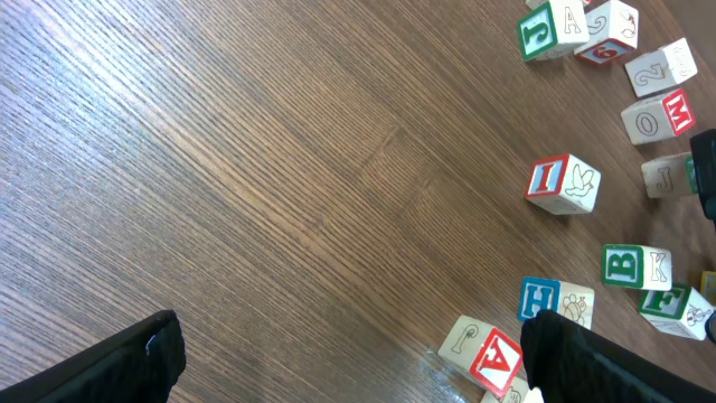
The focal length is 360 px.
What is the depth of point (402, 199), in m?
0.220
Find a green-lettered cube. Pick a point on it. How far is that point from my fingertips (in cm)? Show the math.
Where the fingertips would meet: at (354, 331), depth ≈ 9.5 cm
Green-lettered cube: at (634, 263), depth ≈ 25.3 cm
Forward = object depth - fingertip depth = 25.3 - 9.5 = 15.8 cm
Right of the fingertips ≈ 19.5 cm
Down from the fingertips ≈ 0.9 cm
Straight-line distance = √(forward² + right² + down²) = √(15.8² + 19.5² + 0.9²) = 25.1 cm
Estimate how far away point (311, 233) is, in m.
0.199
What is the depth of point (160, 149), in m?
0.176
